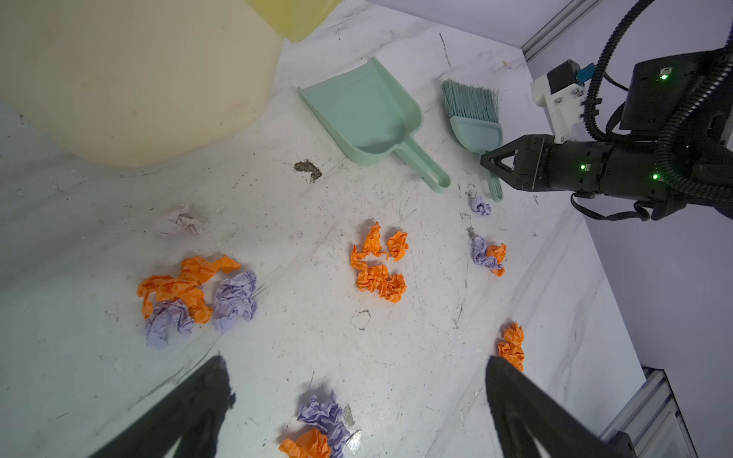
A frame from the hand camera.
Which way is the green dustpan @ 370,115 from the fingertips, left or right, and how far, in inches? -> right by 0.8 inches
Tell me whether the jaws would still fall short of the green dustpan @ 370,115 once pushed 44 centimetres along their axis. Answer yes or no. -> no
